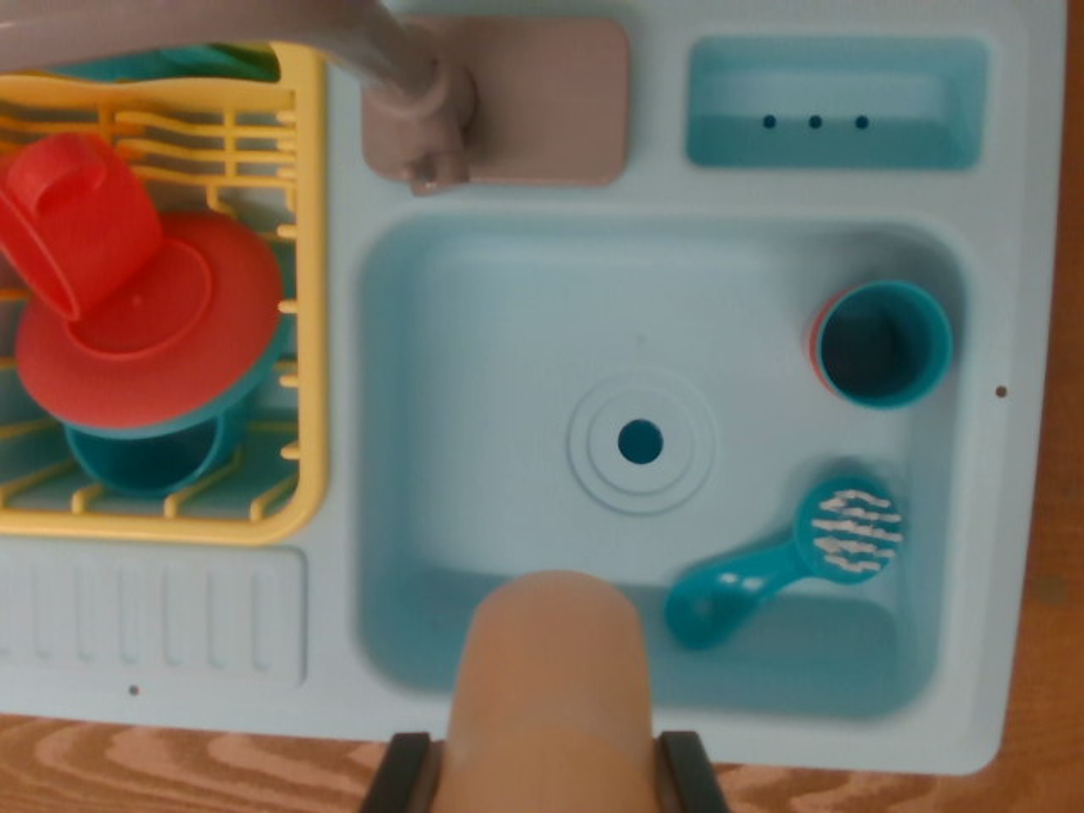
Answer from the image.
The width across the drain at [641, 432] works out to 58 mm.
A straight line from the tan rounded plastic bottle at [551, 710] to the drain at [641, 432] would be 293 mm long.
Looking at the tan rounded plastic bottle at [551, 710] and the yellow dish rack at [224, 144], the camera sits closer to the tan rounded plastic bottle.
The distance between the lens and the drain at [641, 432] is 412 mm.
